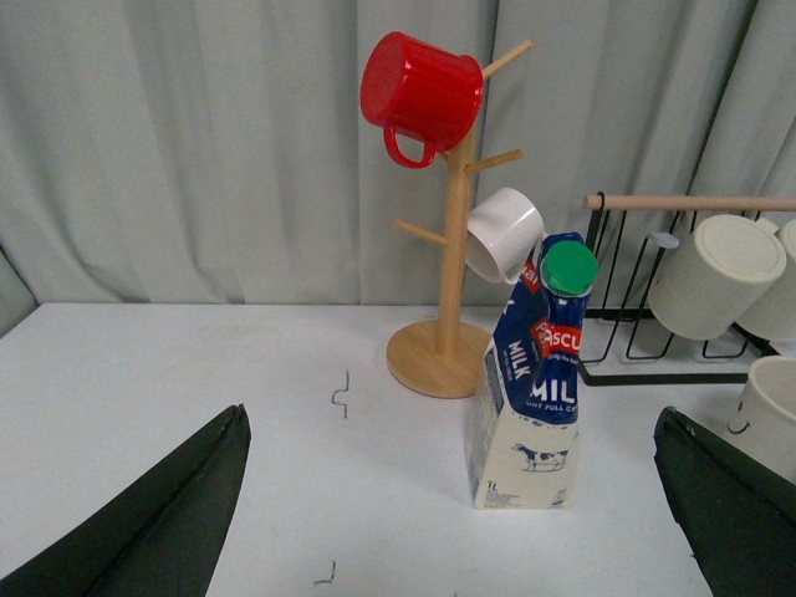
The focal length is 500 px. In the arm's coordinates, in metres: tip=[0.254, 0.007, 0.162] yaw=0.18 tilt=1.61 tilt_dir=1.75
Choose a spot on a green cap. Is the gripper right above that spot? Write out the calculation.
Green cap: at (570, 264)
Going straight down, the gripper lands: below the image
Offset right in the image ≈ 0.092 m
Offset up in the image ≈ 0.181 m
Image right, in the arm's axes = (cos(yaw), sin(yaw)) = (cos(0.18), sin(0.18)) = (0.984, 0.179)
Image up, in the arm's axes = (-sin(yaw), cos(yaw)) = (-0.179, 0.984)
Move = offset right * image right + offset up * image up = 0.092 * (0.984, 0.179) + 0.181 * (-0.179, 0.984) = (0.058, 0.195) m
Target = tip + move = (0.254, 0.007) + (0.058, 0.195) = (0.312, 0.202) m
Distance to move = sqrt(0.058^2 + 0.195^2) = 0.203 m
Lined up (within 0.02 m)? 0.203 >= 0.02, so no
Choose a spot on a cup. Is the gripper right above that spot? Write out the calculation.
Cup: at (506, 224)
Going straight down, the gripper lands: below the image
Offset right in the image ≈ 0.097 m
Offset up in the image ≈ 0.360 m
Image right, in the arm's axes = (cos(yaw), sin(yaw)) = (cos(0.18), sin(0.18)) = (0.984, 0.179)
Image up, in the arm's axes = (-sin(yaw), cos(yaw)) = (-0.179, 0.984)
Move = offset right * image right + offset up * image up = 0.097 * (0.984, 0.179) + 0.360 * (-0.179, 0.984) = (0.031, 0.372) m
Target = tip + move = (0.254, 0.007) + (0.031, 0.372) = (0.285, 0.379) m
Distance to move = sqrt(0.031^2 + 0.372^2) = 0.373 m
Lined up (within 0.02 m)? 0.373 >= 0.02, so no
